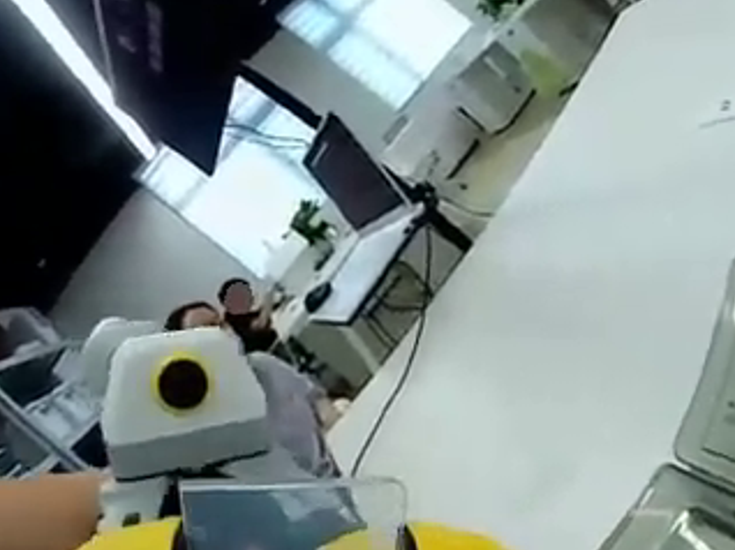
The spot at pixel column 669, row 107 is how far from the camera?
1.8 ft.
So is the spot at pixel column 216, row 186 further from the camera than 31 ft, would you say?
No.
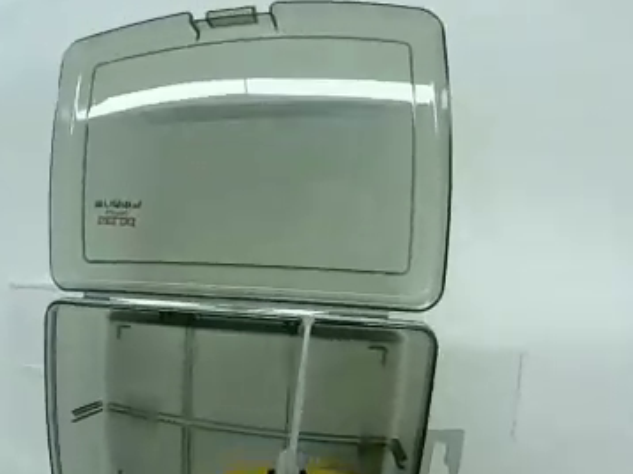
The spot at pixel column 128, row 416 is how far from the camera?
0.5 ft.
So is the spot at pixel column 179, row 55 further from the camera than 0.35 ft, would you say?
Yes.
